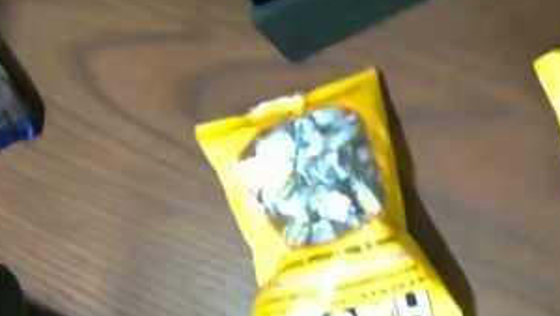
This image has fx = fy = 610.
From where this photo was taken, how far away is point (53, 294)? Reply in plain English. From the viewpoint of this photo, point (53, 294) is 411 mm away.
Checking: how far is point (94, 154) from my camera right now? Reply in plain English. Seen from the camera, point (94, 154) lies at a depth of 416 mm.
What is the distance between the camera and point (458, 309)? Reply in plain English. The photo places point (458, 309) at a depth of 311 mm.
